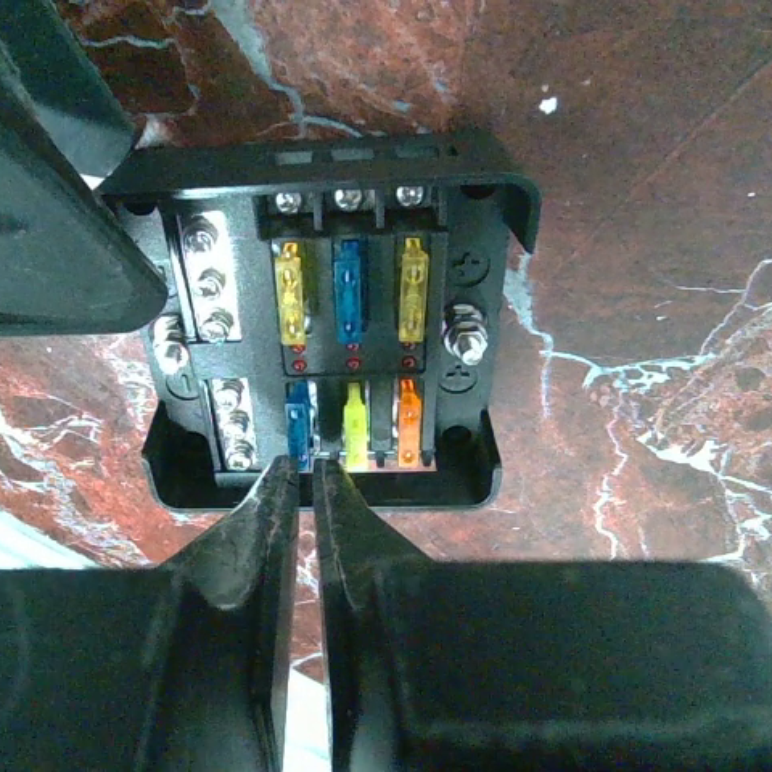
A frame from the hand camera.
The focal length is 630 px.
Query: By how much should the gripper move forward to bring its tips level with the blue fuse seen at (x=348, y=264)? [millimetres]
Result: Close to 17 millimetres.
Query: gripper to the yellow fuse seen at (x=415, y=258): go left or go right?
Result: Pretty sure it's right.
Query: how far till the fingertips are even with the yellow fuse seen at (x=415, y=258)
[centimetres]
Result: 1.7 centimetres more.
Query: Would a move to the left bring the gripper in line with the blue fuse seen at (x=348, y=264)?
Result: No
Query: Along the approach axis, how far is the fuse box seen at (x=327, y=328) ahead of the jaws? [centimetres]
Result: About 1.7 centimetres, forward only.
